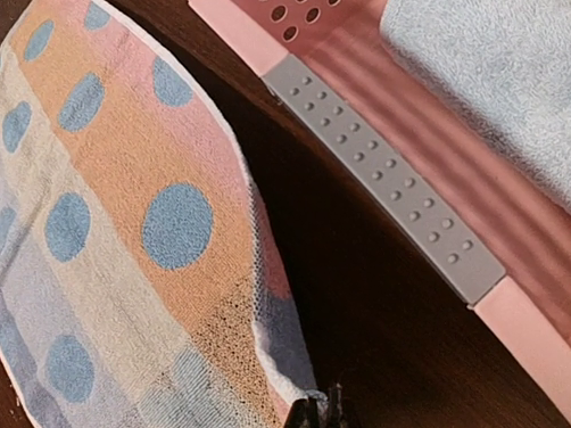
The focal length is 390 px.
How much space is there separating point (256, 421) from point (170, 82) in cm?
19.5

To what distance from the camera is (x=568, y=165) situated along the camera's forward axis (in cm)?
11.0

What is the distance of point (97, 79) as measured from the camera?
0.25m

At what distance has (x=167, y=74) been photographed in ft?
0.73

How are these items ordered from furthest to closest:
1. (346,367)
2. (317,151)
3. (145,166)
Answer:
(145,166) → (317,151) → (346,367)

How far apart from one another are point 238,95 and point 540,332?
7.17 inches

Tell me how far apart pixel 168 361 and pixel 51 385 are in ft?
0.36

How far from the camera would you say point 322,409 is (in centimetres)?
8.7

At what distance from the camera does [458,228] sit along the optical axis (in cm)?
7.8

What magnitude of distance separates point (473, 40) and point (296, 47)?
0.296 ft

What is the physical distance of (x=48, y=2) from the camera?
306 mm

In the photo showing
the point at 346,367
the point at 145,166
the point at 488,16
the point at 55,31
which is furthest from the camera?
the point at 55,31

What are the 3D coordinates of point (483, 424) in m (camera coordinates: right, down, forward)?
(0.084, 0.092, 0.135)

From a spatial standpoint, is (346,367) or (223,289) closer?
(346,367)

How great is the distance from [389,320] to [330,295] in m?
0.03

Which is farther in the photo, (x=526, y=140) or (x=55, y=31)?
(x=55, y=31)

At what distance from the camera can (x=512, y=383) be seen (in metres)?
0.13

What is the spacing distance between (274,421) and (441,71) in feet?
0.56

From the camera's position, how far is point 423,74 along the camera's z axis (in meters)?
0.15

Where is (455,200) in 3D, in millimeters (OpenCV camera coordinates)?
(74, -6, 157)

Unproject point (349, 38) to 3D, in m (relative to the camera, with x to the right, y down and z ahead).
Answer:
(0.033, -0.093, 0.187)

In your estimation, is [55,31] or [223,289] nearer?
[223,289]

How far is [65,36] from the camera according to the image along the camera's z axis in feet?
0.91
